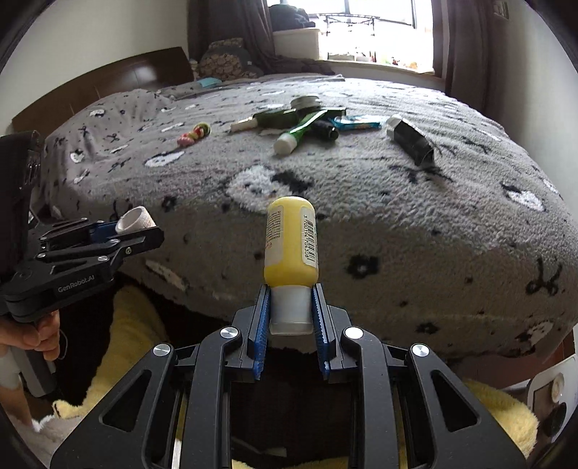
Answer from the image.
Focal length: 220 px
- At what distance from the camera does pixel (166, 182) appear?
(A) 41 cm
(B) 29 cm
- (B) 29 cm
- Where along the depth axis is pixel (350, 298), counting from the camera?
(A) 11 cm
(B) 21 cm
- (B) 21 cm
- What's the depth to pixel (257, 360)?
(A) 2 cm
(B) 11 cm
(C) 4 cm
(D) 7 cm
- (D) 7 cm
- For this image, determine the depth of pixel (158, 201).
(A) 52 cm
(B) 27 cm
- (B) 27 cm
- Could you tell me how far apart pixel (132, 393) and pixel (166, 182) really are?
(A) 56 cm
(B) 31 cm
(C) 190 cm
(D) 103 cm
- (B) 31 cm
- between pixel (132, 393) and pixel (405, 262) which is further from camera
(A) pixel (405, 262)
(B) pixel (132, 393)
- (A) pixel (405, 262)
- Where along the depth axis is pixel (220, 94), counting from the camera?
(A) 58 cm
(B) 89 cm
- (B) 89 cm
